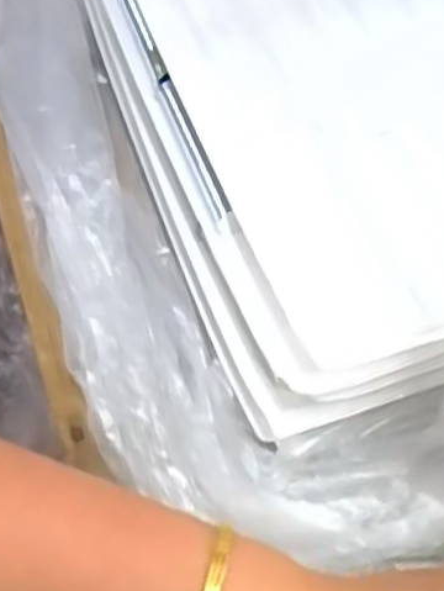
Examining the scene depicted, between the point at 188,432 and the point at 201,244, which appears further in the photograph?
the point at 201,244

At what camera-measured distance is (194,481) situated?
0.388 metres

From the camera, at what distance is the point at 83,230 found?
41.8 centimetres

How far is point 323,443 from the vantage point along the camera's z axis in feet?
1.327

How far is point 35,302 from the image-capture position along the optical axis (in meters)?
0.429

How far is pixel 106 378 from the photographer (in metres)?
0.397

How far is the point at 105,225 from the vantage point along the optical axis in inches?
16.55

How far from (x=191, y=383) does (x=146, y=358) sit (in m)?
0.026

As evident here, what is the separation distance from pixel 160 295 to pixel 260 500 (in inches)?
4.39

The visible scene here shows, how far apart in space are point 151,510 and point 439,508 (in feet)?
0.469

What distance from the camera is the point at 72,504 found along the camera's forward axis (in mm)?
330

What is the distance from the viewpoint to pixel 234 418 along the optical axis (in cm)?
41.8

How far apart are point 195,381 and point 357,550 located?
10.5 cm

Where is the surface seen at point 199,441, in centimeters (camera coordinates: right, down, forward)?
(-1.1, 6.6, 39.1)

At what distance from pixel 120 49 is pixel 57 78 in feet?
0.141

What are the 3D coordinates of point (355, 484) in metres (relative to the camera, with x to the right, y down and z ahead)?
(0.064, 0.088, 0.406)

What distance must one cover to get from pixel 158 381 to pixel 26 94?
187mm

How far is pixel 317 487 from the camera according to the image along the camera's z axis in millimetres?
399

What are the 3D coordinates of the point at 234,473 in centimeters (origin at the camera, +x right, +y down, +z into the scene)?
(0.6, 8.0, 39.1)
